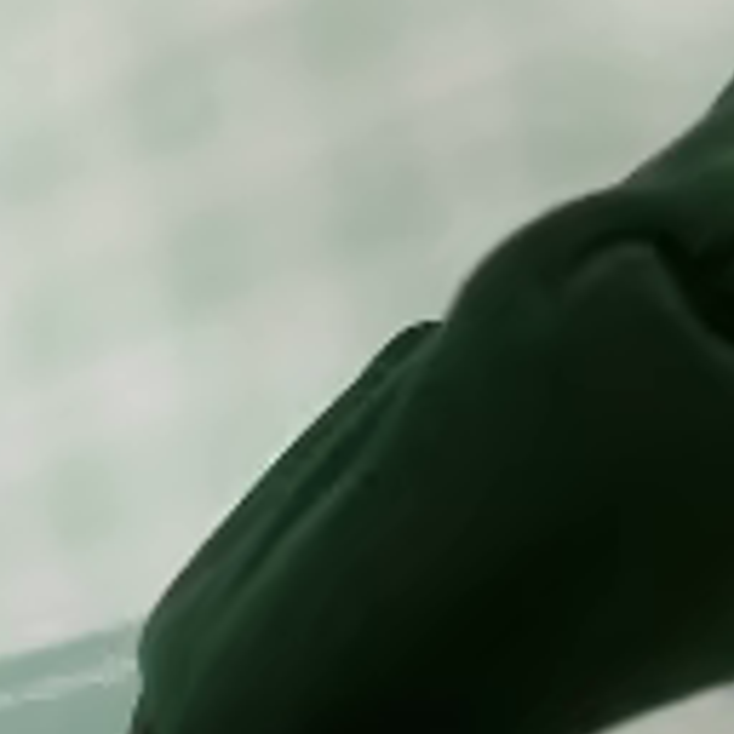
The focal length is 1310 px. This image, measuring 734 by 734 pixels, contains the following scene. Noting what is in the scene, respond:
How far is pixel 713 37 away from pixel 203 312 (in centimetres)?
22.9

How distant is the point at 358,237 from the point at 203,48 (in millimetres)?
113

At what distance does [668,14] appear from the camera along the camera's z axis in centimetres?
52.6

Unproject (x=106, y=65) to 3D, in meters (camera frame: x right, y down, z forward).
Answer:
(-0.119, -0.137, 0.603)

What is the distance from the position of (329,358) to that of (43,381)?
0.143 meters

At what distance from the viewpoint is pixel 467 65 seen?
0.551 metres

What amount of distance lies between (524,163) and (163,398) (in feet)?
0.606

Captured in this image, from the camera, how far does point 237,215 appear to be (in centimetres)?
58.0

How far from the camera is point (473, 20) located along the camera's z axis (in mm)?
550

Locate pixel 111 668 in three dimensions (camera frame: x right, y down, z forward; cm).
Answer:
(-11.6, 13.8, 58.6)

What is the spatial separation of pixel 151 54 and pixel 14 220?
10.1cm

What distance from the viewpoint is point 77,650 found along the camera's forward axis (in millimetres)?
592

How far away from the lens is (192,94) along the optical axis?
589mm

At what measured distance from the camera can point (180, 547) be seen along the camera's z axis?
22.83 inches

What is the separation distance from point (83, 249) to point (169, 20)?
0.108 m

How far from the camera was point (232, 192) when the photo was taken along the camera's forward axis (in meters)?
0.582

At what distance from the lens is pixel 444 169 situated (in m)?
0.552

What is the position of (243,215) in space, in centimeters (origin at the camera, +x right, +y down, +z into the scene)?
(-5.4, -6.6, 57.9)
